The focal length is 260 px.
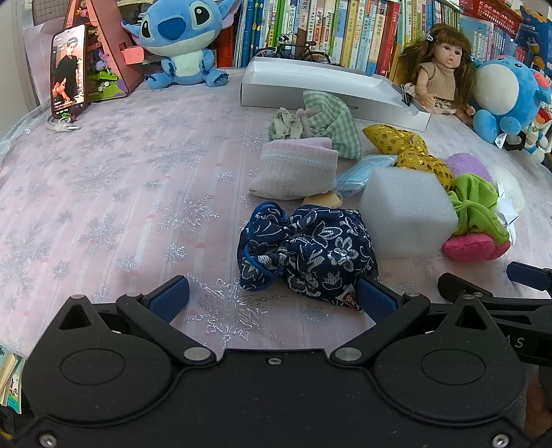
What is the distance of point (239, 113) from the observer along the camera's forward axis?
1.052 feet

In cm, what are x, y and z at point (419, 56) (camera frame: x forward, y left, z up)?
(41.4, -31.6, 35.1)

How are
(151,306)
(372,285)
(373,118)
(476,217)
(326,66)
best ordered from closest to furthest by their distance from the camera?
(151,306) → (372,285) → (476,217) → (373,118) → (326,66)

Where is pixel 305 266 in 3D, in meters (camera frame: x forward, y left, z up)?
(0.142, -0.018, -0.028)

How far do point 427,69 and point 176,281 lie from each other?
60.3cm

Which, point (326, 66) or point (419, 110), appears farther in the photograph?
point (326, 66)

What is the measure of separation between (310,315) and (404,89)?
0.548m

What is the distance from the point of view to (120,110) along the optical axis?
32.3 cm

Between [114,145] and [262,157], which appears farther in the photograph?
[114,145]

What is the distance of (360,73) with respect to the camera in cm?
49.1

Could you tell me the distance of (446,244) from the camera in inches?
7.01

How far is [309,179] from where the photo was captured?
19.0 cm

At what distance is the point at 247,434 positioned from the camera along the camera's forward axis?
0.116 feet

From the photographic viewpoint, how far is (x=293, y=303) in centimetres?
14.5

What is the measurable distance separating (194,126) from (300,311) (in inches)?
9.73

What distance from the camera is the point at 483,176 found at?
0.746 ft

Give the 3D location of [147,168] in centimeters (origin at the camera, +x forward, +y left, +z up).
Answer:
(22.6, 12.3, 4.7)

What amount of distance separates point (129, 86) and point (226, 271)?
0.422 m

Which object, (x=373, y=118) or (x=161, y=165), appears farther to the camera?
(x=373, y=118)

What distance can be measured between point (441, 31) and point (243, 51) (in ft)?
1.452

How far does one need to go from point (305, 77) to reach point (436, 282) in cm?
45.8

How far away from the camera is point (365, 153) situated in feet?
0.926

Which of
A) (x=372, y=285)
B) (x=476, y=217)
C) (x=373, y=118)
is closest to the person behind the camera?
(x=372, y=285)
